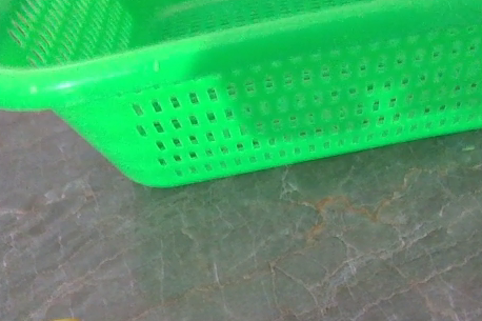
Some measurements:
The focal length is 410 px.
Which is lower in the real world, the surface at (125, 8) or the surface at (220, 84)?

It's the surface at (125, 8).

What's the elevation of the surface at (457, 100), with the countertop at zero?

Its height is 0.040 meters.

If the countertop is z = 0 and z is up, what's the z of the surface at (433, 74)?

Its height is 0.060 meters.

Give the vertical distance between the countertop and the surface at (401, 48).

Its height is 0.077 meters.

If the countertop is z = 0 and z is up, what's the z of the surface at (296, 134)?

It's 0.036 meters up.

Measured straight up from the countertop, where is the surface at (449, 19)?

It's 0.096 meters up.

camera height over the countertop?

It's 0.166 meters up.

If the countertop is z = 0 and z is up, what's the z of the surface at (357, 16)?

Its height is 0.101 meters.

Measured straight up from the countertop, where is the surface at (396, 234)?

Its height is 0.000 meters.

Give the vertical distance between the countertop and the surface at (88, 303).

Its height is 0.000 meters.

